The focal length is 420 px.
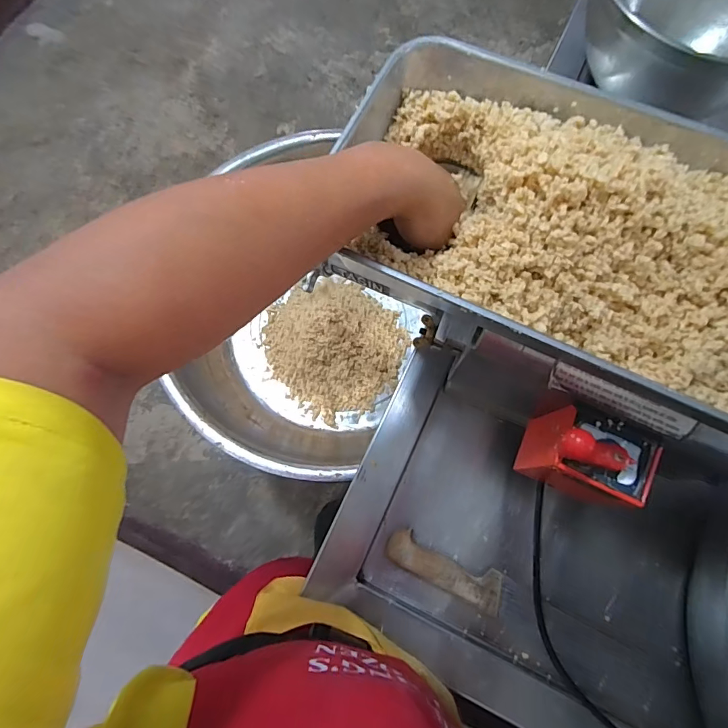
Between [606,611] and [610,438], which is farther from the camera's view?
[606,611]

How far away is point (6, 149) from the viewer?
5.934ft

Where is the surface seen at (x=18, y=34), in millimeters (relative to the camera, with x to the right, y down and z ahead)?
(-1495, -1427, 1836)

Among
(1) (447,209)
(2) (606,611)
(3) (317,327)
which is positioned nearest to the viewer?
(1) (447,209)

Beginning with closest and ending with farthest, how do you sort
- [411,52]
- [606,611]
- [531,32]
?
[411,52]
[606,611]
[531,32]

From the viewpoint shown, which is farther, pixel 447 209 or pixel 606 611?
pixel 606 611

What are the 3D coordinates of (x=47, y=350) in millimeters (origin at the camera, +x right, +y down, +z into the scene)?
(-114, -5, 155)

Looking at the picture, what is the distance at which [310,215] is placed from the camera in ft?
0.697

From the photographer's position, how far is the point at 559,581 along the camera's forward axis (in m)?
0.486

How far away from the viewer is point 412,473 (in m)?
0.517

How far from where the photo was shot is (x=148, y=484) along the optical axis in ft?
4.334

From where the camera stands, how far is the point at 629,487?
0.340 meters

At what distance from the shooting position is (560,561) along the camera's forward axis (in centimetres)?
49.0

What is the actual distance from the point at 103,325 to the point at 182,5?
2553 millimetres

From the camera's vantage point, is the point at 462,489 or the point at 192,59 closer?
the point at 462,489

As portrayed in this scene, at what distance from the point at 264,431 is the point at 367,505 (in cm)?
48.8

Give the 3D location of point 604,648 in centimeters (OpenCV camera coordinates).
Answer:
(26.9, 31.8, 47.2)

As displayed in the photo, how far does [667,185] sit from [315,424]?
725mm

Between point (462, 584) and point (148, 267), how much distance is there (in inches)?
17.58

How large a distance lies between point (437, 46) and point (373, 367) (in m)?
0.608

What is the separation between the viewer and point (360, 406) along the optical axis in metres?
0.893

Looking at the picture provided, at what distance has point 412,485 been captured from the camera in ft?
1.684
